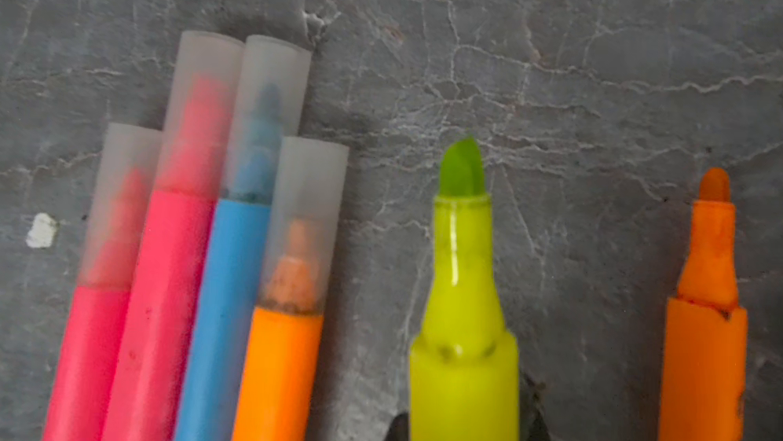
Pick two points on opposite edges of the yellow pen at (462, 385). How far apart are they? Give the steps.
True size ≈ 1.7 cm
Edge pixels: (410, 385), (517, 385)
Size in pixels = 517 - 410 = 107 px
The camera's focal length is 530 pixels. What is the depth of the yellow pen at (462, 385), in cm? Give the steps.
Distance from the camera = focal length · true size / size in pixels = 530 · 1.7 / 107 = 8.4 cm
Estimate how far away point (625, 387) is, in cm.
11.5
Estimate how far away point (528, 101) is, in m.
0.125
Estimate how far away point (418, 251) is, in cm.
12.5
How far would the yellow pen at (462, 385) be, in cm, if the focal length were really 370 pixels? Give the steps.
Distance from the camera = focal length · true size / size in pixels = 370 · 1.7 / 107 = 5.9 cm
